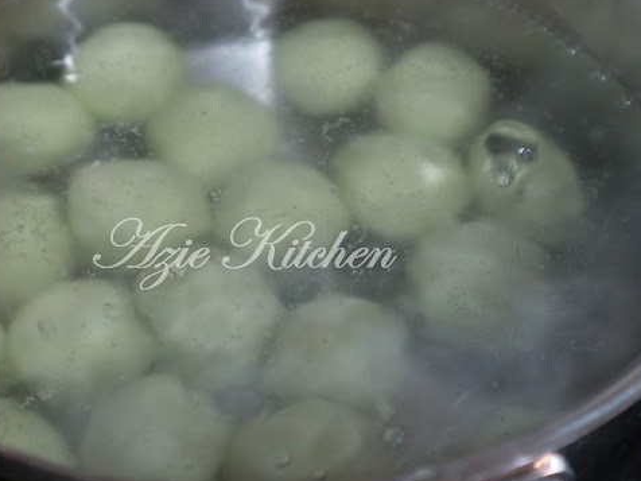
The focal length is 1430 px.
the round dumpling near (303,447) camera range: 0.30 m.
